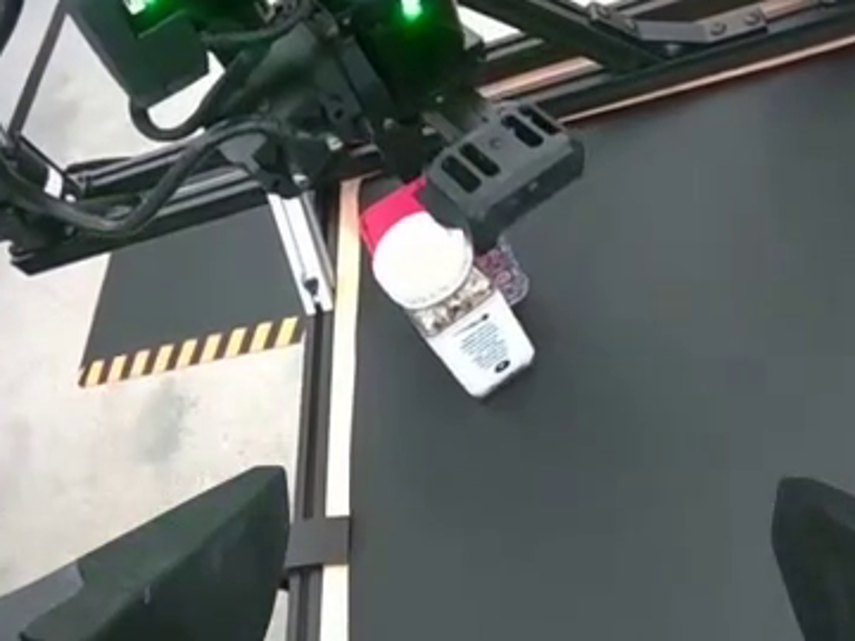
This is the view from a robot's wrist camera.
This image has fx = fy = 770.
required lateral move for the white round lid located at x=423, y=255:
left
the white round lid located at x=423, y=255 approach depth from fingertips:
9.9in
